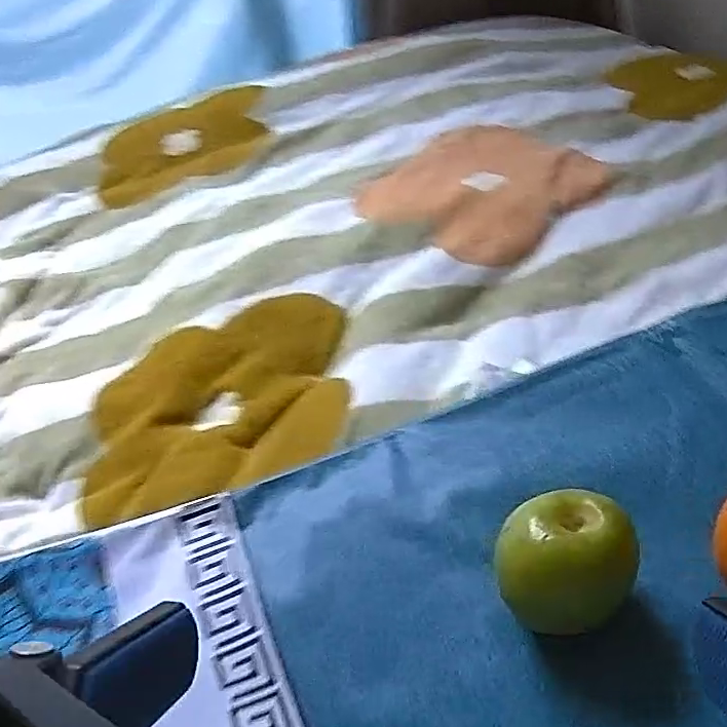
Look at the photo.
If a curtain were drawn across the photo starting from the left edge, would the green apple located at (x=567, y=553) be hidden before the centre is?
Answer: No.
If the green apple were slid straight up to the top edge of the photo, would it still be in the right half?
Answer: Yes.
